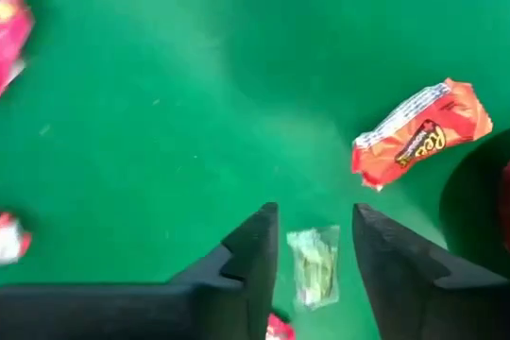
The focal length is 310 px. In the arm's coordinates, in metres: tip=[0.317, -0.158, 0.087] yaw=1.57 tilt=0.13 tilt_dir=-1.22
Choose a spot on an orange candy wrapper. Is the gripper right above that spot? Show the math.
Orange candy wrapper: at (439, 119)
Spot straight below the gripper: (329, 142)
Gap right in the image ≈ 0.058 m
Gap up in the image ≈ 0.020 m
Image right, in the arm's axes = (cos(yaw), sin(yaw)) = (cos(1.57), sin(1.57)) = (0.001, 1.000)
Image up, in the arm's axes = (-sin(yaw), cos(yaw)) = (-1.000, 0.001)
Move = gap right * image right + gap up * image up = 0.058 * (0.001, 1.000) + 0.020 * (-1.000, 0.001) = (-0.020, 0.058) m
New position = tip + move = (0.317, -0.158) + (-0.020, 0.058) = (0.297, -0.100) m
Length of the move = sqrt((-0.020)^2 + 0.058^2) = 0.061 m
Lined up (within 0.02 m)? 0.061 >= 0.02, so no
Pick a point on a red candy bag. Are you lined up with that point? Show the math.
Red candy bag: at (13, 22)
Spot straight below the gripper: (329, 142)
Gap right in the image ≈ -0.175 m
Gap up in the image ≈ 0.069 m
Image right, in the arm's axes = (cos(yaw), sin(yaw)) = (cos(1.57), sin(1.57)) = (0.001, 1.000)
Image up, in the arm's axes = (-sin(yaw), cos(yaw)) = (-1.000, 0.001)
Move = gap right * image right + gap up * image up = -0.175 * (0.001, 1.000) + 0.069 * (-1.000, 0.001) = (-0.069, -0.175) m
New position = tip + move = (0.317, -0.158) + (-0.069, -0.175) = (0.248, -0.333) m
Length of the move = sqrt((-0.069)^2 + (-0.175)^2) = 0.188 m
Lined up (within 0.02 m)? 0.188 >= 0.02, so no
